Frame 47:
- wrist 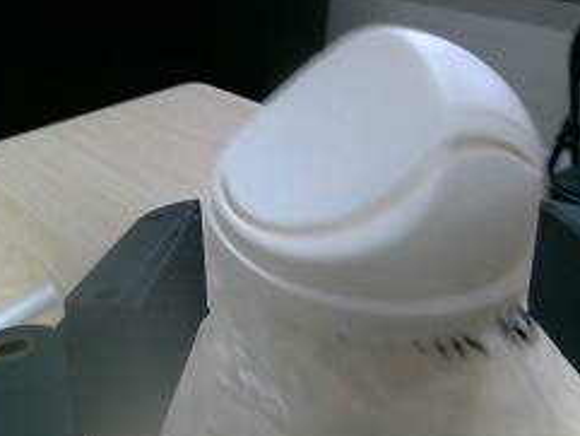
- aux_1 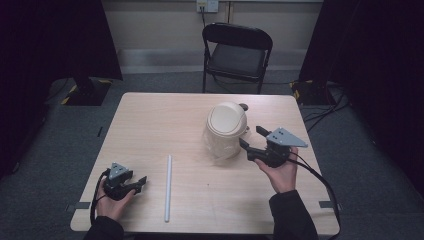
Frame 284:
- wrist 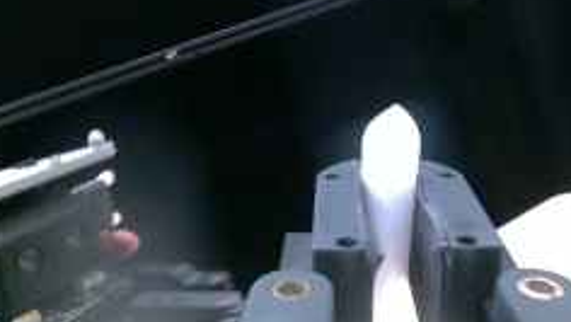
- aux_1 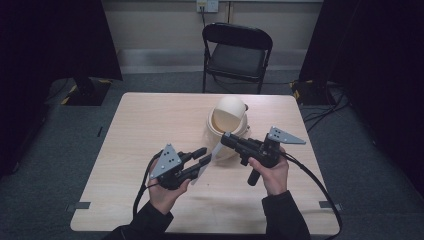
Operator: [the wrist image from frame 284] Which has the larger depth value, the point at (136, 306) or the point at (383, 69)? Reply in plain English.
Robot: In terms of distance to the camera, between the point at (136, 306) and the point at (383, 69) the larger belongs to the point at (383, 69).
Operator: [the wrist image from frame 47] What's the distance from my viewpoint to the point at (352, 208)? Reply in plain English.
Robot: From the lens, the point at (352, 208) is about 17 centimetres away.
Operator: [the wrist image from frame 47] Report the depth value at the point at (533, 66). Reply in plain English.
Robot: The camera is separated from the point at (533, 66) by 141 centimetres.
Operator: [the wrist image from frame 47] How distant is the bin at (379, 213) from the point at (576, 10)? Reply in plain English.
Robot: As the crow flies, the point at (576, 10) to the bin at (379, 213) is 142 centimetres.
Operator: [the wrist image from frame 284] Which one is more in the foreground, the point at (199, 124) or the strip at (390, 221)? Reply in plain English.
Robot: Out of the point at (199, 124) and the strip at (390, 221), closest to the camera is the strip at (390, 221).
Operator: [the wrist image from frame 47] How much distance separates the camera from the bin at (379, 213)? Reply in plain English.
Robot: The bin at (379, 213) appears at a camera distance of 16 centimetres.
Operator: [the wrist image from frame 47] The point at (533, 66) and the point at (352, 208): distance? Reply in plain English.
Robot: The point at (533, 66) and the point at (352, 208) sit about 147 centimetres from each other.
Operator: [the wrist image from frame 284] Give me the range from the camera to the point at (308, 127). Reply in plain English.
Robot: Relative to the camera, the point at (308, 127) sits at a depth of 147 centimetres.
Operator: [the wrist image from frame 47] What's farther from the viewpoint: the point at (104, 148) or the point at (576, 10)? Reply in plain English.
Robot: Seen from the camera, of the point at (104, 148) and the point at (576, 10) the further one is the point at (576, 10).
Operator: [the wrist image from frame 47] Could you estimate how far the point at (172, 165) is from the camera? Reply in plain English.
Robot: The estimated depth of the point at (172, 165) from the camera is 52 centimetres.
